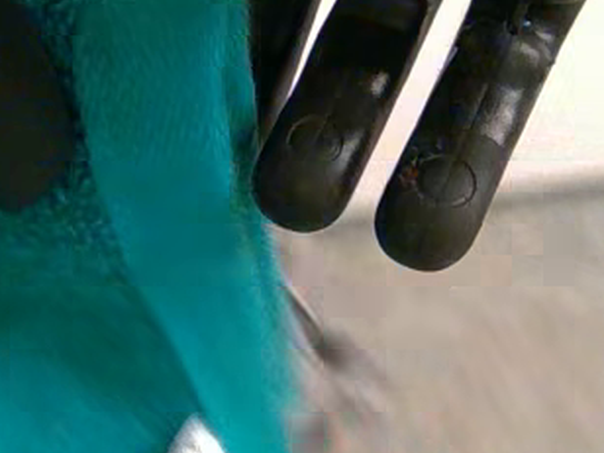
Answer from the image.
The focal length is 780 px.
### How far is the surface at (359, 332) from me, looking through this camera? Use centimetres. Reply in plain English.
Around 76.1 cm.

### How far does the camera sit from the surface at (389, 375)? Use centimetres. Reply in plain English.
About 72.1 cm.

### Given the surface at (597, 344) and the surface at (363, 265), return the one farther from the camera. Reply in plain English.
The surface at (363, 265) is further.

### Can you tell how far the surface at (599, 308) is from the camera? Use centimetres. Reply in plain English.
Roughly 73.4 cm from the viewpoint.

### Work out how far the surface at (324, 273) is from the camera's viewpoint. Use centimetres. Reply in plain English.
Looks like 81.9 cm.

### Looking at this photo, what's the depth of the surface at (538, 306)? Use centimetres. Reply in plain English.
Maybe 74.7 cm.

